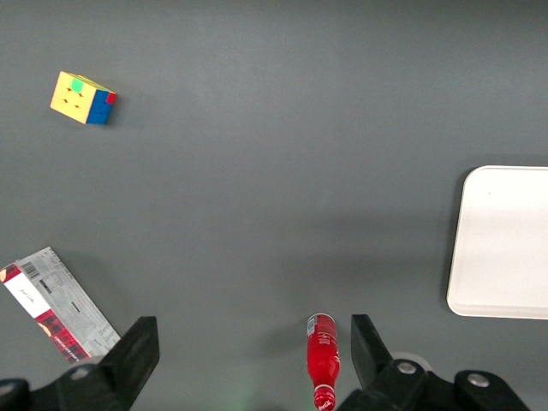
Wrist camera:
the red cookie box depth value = 558 millimeters
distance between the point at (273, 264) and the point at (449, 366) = 387 millimeters
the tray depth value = 557 millimeters
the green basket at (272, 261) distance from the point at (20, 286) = green basket not found
